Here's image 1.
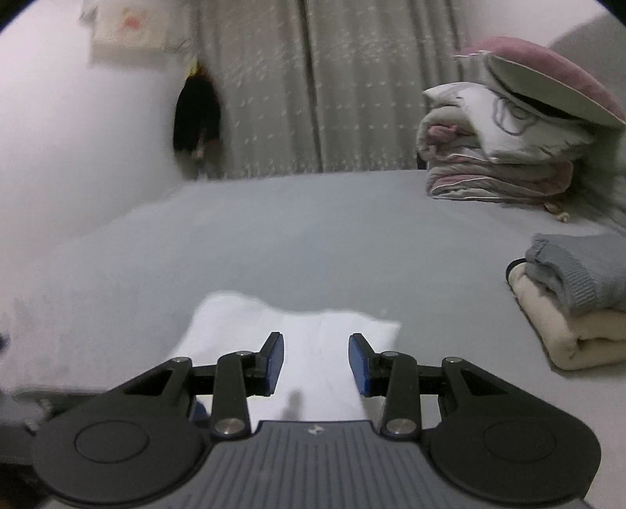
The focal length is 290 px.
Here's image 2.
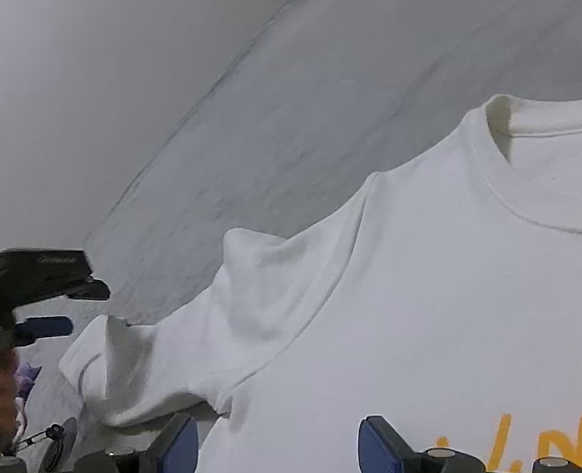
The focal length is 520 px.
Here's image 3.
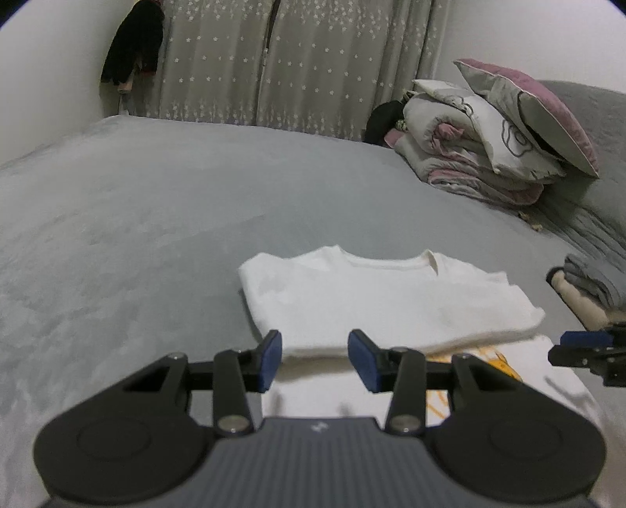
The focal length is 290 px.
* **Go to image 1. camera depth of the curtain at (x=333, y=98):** 86.5 inches
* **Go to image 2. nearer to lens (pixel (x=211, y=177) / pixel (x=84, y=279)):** Pixel (x=84, y=279)
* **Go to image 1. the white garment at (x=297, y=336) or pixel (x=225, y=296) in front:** The white garment at (x=297, y=336)
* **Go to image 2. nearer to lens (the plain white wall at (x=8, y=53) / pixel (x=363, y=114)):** Pixel (x=363, y=114)
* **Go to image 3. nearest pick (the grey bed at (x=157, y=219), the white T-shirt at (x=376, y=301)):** The white T-shirt
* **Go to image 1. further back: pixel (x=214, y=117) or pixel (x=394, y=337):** Pixel (x=214, y=117)
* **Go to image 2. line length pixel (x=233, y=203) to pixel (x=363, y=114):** 5.5 inches
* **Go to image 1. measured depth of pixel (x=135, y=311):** 13.6 inches
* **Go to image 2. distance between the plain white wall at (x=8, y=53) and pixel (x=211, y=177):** 61.9 inches
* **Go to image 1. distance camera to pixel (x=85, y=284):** 17.6 inches
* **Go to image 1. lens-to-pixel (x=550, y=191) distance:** 23.7 inches
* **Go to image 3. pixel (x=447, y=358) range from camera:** 9.7 inches
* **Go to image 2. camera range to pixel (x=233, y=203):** 16.8 inches
